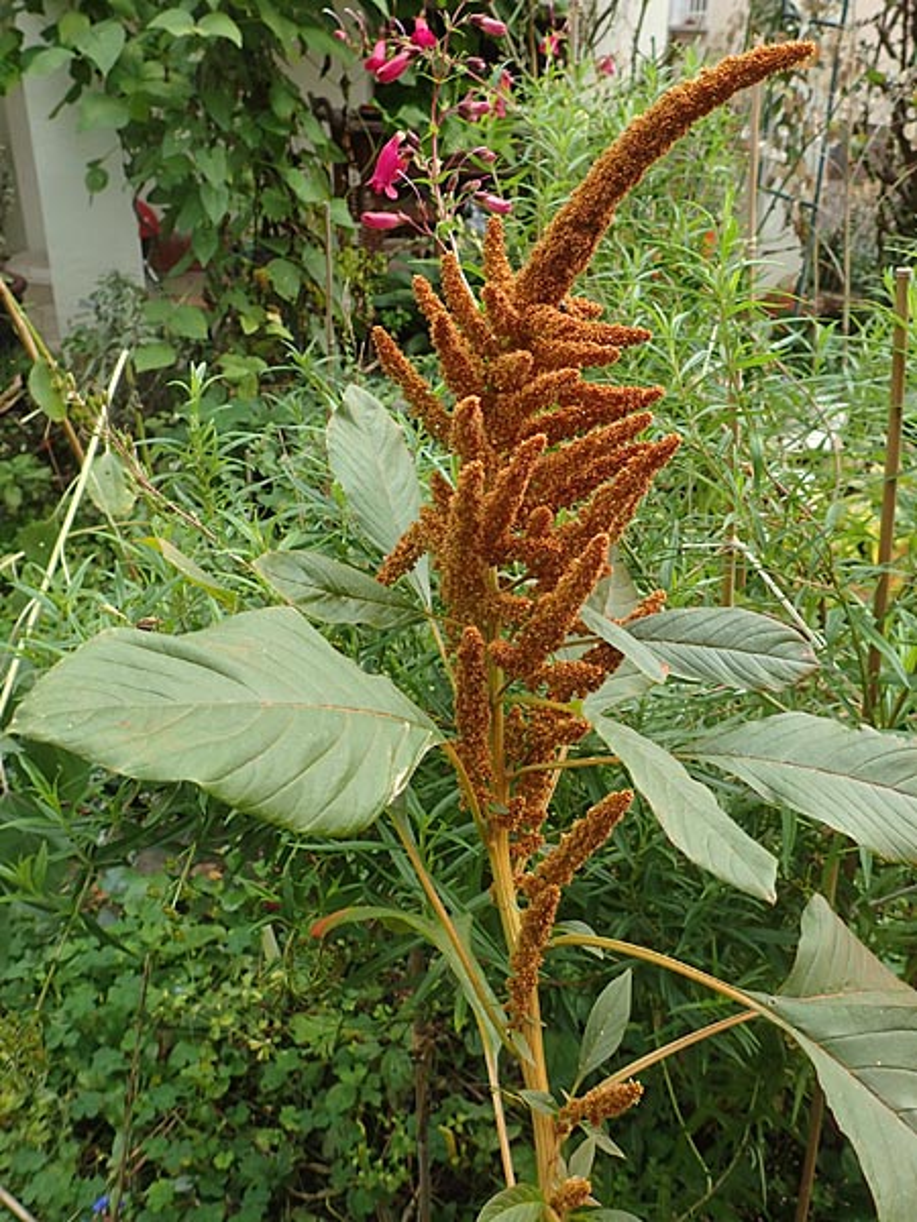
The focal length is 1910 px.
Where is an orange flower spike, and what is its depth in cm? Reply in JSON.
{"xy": [634, 163], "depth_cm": 78.0}
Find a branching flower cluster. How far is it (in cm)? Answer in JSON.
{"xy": [538, 540], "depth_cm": 81.4}
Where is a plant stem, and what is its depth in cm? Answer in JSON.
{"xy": [661, 964], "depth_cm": 86.5}
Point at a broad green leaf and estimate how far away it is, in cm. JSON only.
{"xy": [239, 717], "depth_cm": 73.4}
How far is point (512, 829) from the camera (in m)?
0.863
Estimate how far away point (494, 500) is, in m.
0.787
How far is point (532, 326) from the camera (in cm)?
81.0
